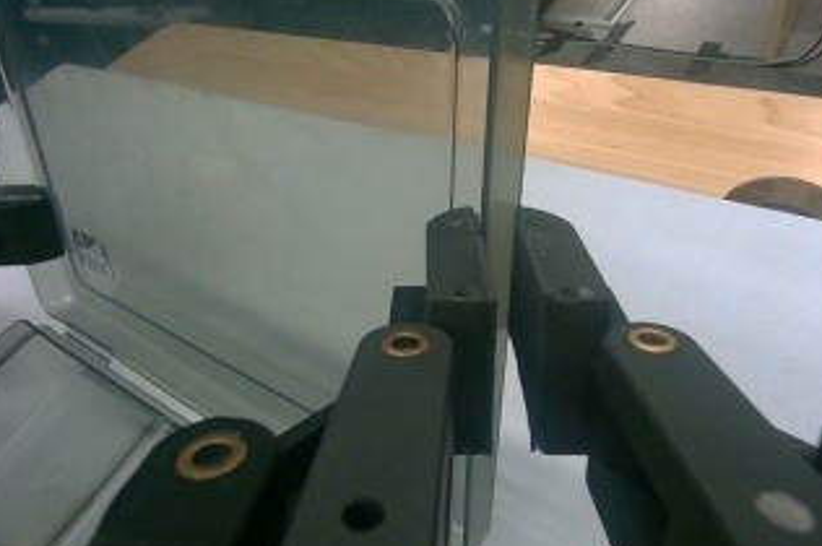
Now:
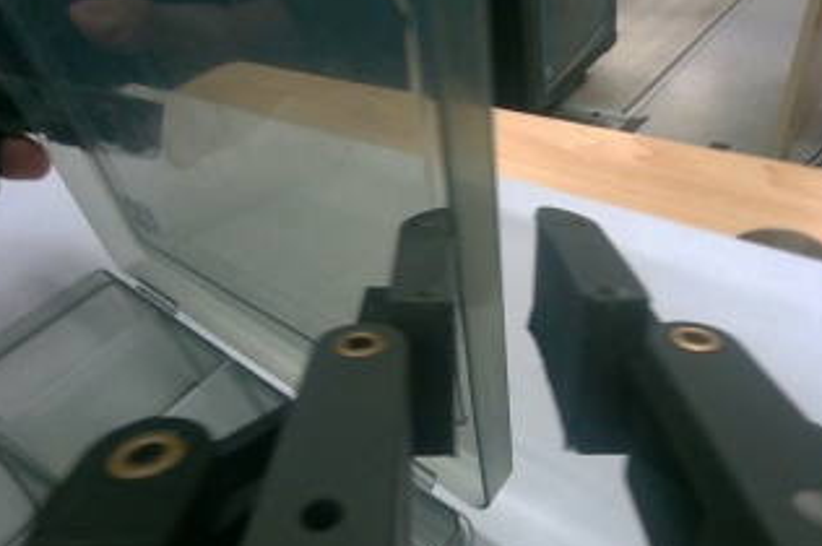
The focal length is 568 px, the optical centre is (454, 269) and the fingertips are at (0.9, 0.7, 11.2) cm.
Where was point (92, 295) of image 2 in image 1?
[14, 351]
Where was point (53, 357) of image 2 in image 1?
out of view
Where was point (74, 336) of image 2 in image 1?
[1, 402]
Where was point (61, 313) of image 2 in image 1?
out of view
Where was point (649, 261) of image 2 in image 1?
[632, 238]
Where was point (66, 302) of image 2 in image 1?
out of view
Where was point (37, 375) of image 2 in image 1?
out of view
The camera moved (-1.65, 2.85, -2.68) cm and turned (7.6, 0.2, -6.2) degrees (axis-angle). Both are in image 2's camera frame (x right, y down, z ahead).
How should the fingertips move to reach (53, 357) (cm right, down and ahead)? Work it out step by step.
In image 1: out of view, so can't triangulate
Depth by eye ~ 22.5 cm
Right of the camera ~ -16.1 cm
Down from the camera ~ 3.5 cm
Offset = (right, down, depth) - fingertips = (-16.1, 3.5, 22.5) - (0.9, 0.7, 11.2) = (-17.0, 2.8, 11.3) cm
Between the fingers? no
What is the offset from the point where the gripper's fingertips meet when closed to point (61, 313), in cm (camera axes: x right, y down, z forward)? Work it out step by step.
In image 1: out of view, so can't triangulate
Depth by eye ~ 23.1 cm
Right of the camera ~ -16.2 cm
Down from the camera ~ 1.8 cm
Offset = (right, down, depth) - fingertips = (-16.2, 1.8, 23.1) - (0.9, 0.7, 11.2) = (-17.1, 1.1, 11.9) cm
Between the fingers? no
